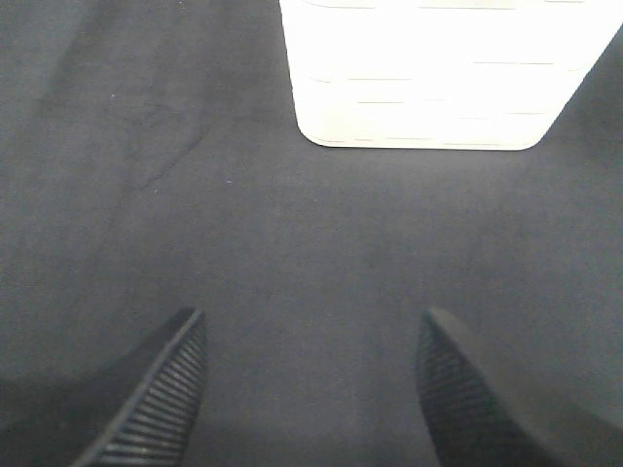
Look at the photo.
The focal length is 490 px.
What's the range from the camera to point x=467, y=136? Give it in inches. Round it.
16 in
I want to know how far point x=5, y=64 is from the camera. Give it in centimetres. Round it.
48 cm
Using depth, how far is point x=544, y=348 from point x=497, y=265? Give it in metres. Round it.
0.06 m
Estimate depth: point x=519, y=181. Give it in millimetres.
401 mm
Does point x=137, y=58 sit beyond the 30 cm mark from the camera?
Yes
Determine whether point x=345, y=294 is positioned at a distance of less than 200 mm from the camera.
No
